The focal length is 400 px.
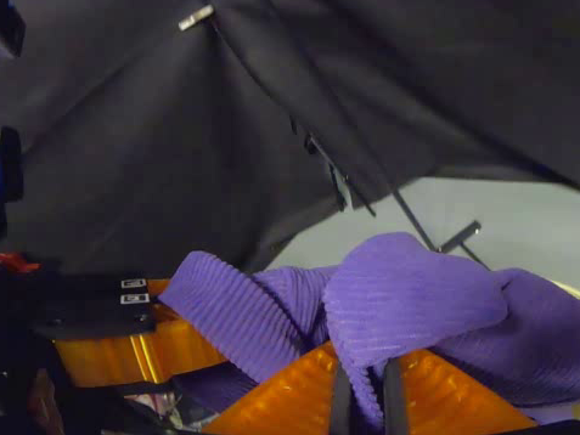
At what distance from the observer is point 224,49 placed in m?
0.970

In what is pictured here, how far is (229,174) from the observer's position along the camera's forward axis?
1175 mm

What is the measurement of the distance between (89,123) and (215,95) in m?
0.371

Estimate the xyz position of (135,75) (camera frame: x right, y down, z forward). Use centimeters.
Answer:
(-42.1, -39.6, 90.1)

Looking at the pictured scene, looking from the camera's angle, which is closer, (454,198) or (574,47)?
(574,47)

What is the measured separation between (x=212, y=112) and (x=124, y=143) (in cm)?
27.0

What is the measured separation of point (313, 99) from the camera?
1.039m

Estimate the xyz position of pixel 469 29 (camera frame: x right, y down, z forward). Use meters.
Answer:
(0.331, -0.399, 0.593)

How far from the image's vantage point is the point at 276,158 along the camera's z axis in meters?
1.216

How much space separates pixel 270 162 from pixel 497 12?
839mm

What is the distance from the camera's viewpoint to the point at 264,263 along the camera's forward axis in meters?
1.432

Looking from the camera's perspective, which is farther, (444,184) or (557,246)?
(444,184)

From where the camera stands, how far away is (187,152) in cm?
108.2

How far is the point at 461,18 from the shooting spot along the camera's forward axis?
58.1cm

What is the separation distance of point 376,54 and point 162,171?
69.1cm

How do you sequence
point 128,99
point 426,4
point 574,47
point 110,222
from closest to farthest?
point 574,47
point 426,4
point 128,99
point 110,222

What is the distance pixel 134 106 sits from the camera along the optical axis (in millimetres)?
943

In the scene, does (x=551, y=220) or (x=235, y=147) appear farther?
(x=235, y=147)

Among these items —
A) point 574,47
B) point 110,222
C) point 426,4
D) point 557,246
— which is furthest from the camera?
point 110,222

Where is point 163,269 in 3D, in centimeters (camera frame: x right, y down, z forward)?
(-44.2, 21.1, 129.7)

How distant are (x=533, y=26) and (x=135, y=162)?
1031mm

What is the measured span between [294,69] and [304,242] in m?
0.681

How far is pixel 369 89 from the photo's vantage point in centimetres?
94.5
